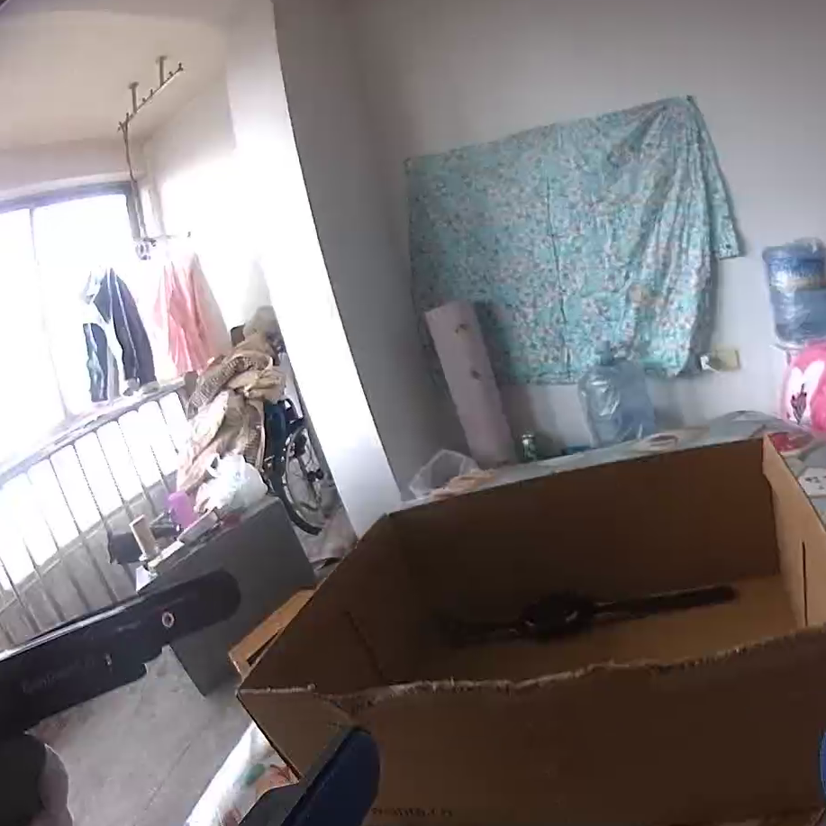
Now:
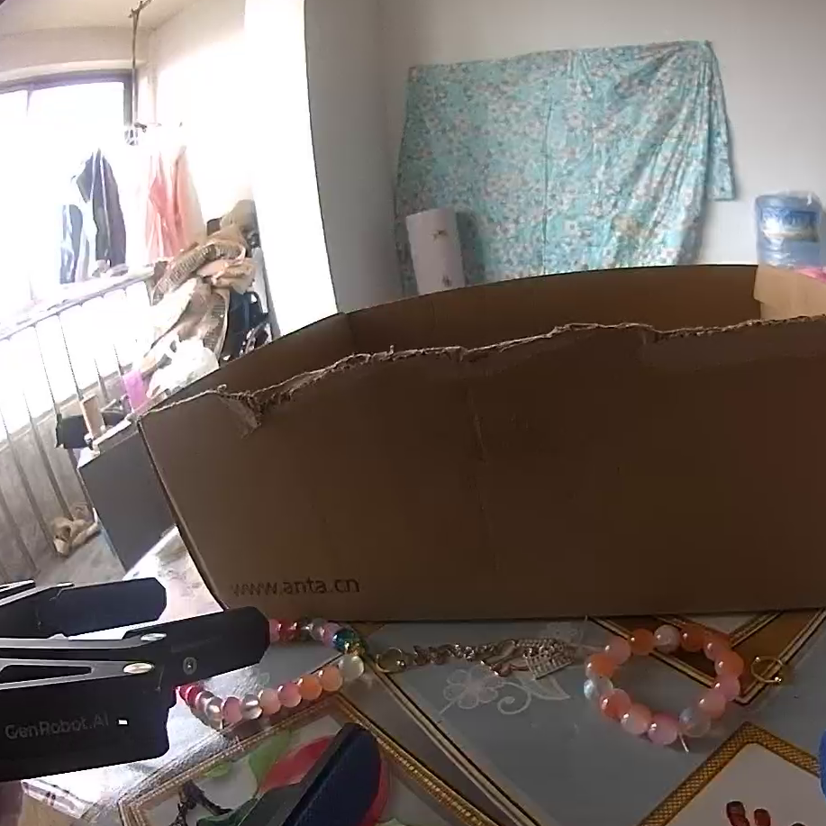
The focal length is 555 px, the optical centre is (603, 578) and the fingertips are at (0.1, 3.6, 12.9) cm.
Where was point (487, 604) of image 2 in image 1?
out of view
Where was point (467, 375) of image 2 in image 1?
[516, 701]
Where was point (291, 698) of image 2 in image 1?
out of view
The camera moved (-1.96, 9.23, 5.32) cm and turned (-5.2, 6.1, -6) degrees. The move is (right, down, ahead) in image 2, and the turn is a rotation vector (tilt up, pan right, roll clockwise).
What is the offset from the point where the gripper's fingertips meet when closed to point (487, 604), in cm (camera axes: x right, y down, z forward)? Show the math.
Match in image 1: out of view, so can't triangulate
Depth ~ 23.2 cm
Right of the camera = (x - centre x) * depth / focal length = (487 - 603) * 23.2 / 555 = -4.8 cm
Down from the camera = (y - centre y) * depth / focal length = (604 - 578) * 23.2 / 555 = 1.1 cm
Offset = (right, down, depth) - fingertips = (-4.8, 1.1, 23.2) - (0.1, 3.6, 12.9) = (-4.9, -2.5, 10.3) cm
Between the fingers? no
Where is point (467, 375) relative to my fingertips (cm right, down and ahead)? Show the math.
Match in image 1: (516, 701)
Lens distortion: too large to triangulate
Depth ~ 16.8 cm
Right of the camera ~ -4.4 cm
Down from the camera ~ -6.6 cm
Offset = (right, down, depth) - fingertips = (-4.4, -6.6, 16.8) - (0.1, 3.6, 12.9) = (-4.5, -10.2, 3.9) cm
Between the fingers? no
